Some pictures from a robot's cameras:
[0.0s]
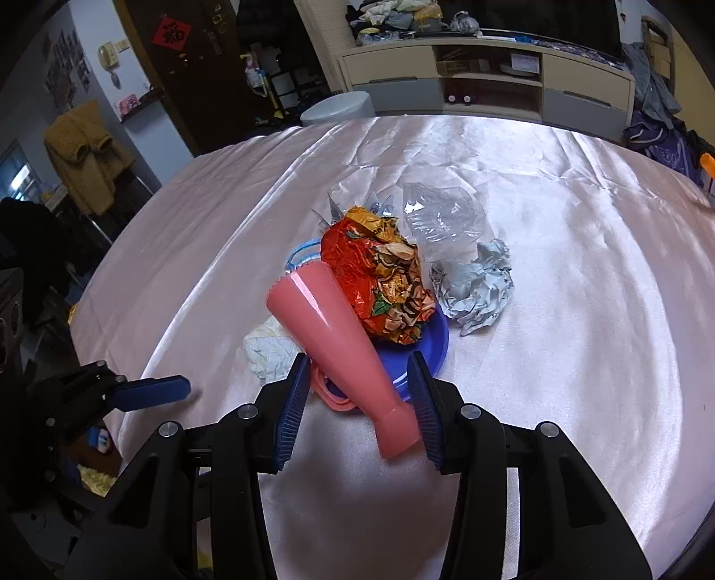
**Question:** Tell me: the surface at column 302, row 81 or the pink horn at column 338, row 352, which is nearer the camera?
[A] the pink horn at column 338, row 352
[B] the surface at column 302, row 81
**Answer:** [A]

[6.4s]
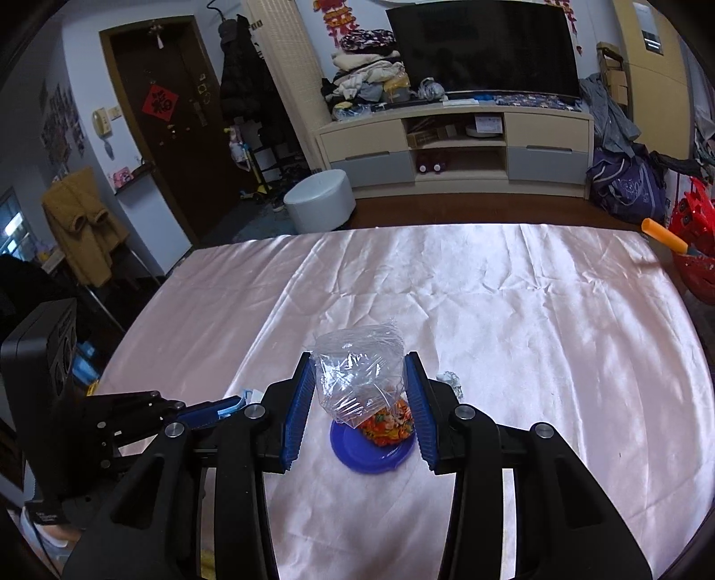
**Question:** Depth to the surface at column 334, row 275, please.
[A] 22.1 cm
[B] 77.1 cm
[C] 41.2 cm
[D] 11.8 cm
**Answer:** [C]

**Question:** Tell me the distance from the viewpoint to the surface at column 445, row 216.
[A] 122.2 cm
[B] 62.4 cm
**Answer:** [A]

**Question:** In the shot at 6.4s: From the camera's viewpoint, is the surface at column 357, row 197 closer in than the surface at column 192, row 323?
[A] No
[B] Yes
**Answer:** [A]

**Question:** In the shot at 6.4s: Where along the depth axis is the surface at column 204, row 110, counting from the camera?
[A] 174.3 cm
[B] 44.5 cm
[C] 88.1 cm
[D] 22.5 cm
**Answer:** [A]

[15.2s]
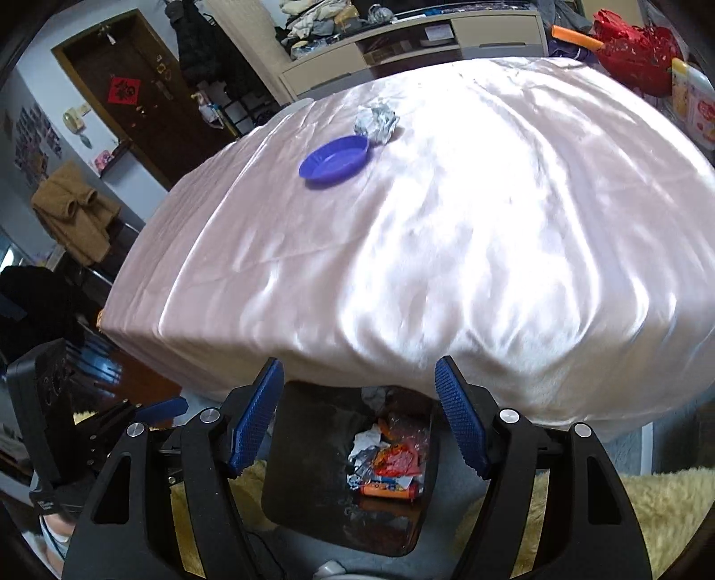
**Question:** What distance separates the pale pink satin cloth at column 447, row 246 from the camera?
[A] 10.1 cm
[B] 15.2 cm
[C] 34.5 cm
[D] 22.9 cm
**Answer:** [B]

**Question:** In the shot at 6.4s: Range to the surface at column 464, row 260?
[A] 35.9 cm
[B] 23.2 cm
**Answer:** [A]

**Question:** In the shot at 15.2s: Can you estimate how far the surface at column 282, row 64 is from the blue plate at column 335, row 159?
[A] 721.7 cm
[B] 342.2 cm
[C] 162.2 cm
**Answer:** [C]

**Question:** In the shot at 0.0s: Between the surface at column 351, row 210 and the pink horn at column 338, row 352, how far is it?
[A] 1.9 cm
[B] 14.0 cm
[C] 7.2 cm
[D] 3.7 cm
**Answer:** [C]

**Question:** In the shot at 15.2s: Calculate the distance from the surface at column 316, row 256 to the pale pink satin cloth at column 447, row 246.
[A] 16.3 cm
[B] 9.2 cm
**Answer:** [B]

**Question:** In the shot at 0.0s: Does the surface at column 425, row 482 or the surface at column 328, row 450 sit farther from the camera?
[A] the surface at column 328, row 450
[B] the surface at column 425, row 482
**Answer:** [A]

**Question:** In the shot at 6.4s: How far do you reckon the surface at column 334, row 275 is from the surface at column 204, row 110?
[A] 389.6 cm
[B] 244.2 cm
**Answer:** [B]

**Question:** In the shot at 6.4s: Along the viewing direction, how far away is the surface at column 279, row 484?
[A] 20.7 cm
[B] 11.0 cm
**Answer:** [A]

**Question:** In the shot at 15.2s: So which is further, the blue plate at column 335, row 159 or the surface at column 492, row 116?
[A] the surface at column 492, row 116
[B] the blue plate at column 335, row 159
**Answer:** [B]

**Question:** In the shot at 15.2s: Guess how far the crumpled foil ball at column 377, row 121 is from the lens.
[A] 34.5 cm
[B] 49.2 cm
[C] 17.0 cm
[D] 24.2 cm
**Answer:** [D]

